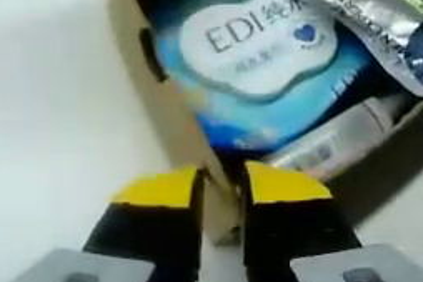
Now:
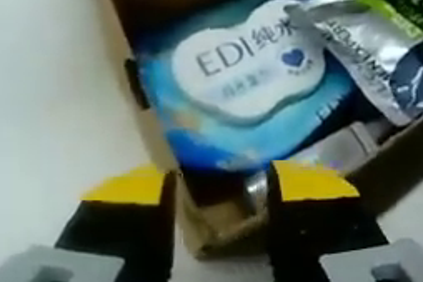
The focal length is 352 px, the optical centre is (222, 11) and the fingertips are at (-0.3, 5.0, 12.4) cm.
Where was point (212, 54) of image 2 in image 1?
[222, 30]
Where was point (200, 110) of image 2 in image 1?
[212, 88]
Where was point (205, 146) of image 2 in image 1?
[219, 124]
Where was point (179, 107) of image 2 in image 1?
[189, 85]
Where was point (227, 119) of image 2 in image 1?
[240, 96]
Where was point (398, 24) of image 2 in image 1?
[407, 0]
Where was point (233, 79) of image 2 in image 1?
[245, 55]
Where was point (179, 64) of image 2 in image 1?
[187, 40]
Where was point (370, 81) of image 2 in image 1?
[385, 54]
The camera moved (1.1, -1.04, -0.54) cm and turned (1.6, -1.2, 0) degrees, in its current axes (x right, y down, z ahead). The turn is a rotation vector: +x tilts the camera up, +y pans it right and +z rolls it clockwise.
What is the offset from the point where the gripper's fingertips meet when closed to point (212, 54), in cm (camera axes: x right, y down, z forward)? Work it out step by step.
Same point in image 1: (222, 30)
Lens distortion: small
Corrected for the turn = (222, 30) rotated by (-1.6, 1.2, 0) degrees = (229, 40)
Disparity in x = 229 - 212 = 17 px
Pixels from centre = 229 - 222 = 7 px
Depth = (focal length · move right - pixels from centre · move ahead) / disparity = (352 · 1.1 - 7 · (-0.54)) / 17 = (387.2 - (-3.78)) / 17 = 390.98 / 17 = 23.0 cm
Right of the camera = (x - centre x) · depth / focal length = (212 - 222) · 23.0 / 352 = -0.7 cm
Down from the camera = (y - centre y) · depth / focal length = (54 - 11) · 23.0 / 352 = 2.8 cm
From the fingertips = (right, down, depth) - fingertips = (-0.7, 2.8, 23.0) - (-0.3, 5.0, 12.4) = (-0.4, -2.2, 10.6) cm
Is that point where the fingertips would close? no
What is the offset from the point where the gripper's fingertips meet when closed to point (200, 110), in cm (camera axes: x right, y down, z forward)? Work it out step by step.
Same point in image 1: (212, 88)
Lens distortion: small
Corrected for the turn = (212, 88) rotated by (-1.6, 1.2, 0) degrees = (219, 98)
Disparity in x = 219 - 200 = 19 px
Pixels from centre = 219 - 222 = -3 px
Depth = (focal length · move right - pixels from centre · move ahead) / disparity = (352 · 1.1 - (-3) · (-0.54)) / 19 = (387.2 - 1.62) / 19 = 385.58 / 19 = 20.3 cm
Right of the camera ≈ -1.3 cm
Down from the camera ≈ 5.9 cm
From the fingertips = (right, down, depth) - fingertips = (-1.3, 5.9, 20.3) - (-0.3, 5.0, 12.4) = (-1.0, 0.9, 7.9) cm
Is that point where the fingertips would close? no
